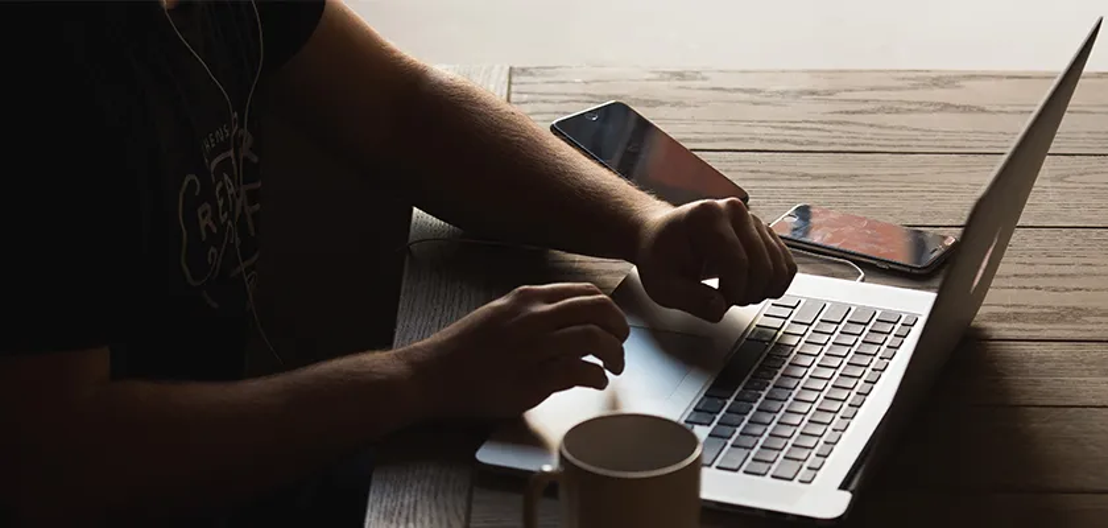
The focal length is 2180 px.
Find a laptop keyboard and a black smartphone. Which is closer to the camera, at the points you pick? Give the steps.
Laptop keyboard: pixel (796, 387), depth ≈ 134.3 cm
Black smartphone: pixel (645, 153), depth ≈ 166.7 cm
Comparison: 134.3 < 166.7
Answer: laptop keyboard
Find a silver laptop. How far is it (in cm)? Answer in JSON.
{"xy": [800, 363], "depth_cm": 137.4}
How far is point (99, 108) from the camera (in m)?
1.327
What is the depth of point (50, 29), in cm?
130.5
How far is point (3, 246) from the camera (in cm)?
127.4
